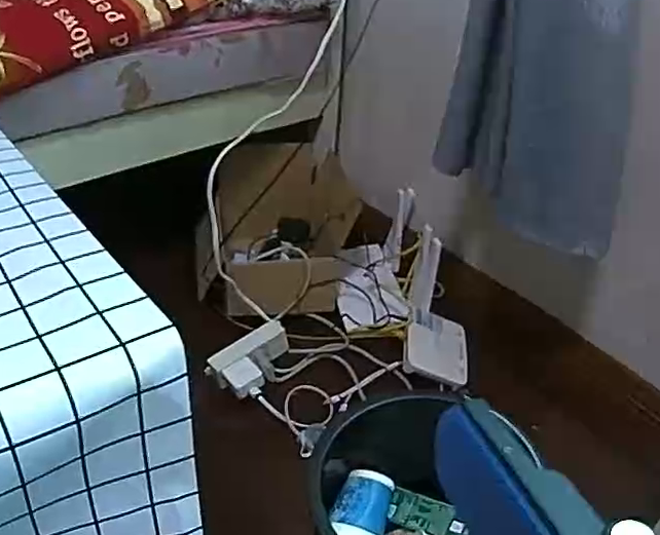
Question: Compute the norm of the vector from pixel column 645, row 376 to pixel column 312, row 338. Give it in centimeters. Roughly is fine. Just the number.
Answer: 59

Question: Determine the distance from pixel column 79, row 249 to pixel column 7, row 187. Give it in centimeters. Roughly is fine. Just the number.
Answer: 16

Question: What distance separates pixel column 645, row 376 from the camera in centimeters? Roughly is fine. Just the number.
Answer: 95

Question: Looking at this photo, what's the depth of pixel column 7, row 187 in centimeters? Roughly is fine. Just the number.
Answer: 56

